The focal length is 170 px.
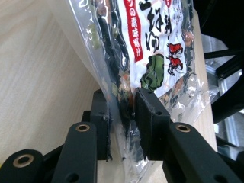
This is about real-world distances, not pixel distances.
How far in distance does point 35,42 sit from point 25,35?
1.3 cm

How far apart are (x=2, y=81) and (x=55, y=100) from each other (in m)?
0.047

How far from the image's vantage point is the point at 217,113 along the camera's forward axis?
0.436 metres

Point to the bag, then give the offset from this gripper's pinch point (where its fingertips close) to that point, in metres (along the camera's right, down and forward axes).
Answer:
[145,46], offset (0.015, -0.038, 0.000)

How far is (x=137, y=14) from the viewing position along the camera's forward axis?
0.106 m

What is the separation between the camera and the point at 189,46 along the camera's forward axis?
17.0 cm

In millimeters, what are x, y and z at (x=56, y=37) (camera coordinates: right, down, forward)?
(-71, -59, 175)

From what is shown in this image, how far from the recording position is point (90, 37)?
8.9 cm

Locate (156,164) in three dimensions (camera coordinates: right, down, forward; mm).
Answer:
(28, 61, 141)

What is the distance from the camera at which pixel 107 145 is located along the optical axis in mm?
79

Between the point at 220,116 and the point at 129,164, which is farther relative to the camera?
the point at 220,116

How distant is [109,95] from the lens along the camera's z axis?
0.095 m

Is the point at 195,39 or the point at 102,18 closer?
the point at 102,18

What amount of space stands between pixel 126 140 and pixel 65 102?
6.7cm

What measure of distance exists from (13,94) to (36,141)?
0.146 feet

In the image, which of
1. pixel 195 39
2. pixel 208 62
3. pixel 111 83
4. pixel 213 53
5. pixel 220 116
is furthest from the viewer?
pixel 208 62

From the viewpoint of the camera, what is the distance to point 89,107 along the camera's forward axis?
151 mm

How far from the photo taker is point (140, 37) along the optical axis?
10.9cm
